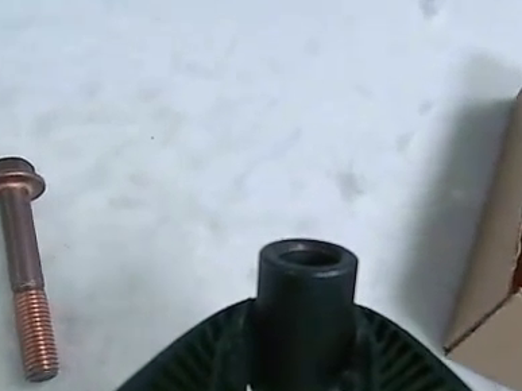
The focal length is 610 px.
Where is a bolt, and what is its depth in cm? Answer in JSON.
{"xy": [19, 264], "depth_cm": 19.2}
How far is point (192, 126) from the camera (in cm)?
25.5
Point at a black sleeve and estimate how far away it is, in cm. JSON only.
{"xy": [308, 304], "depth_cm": 11.5}
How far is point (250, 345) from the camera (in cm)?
12.2
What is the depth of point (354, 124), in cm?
27.0
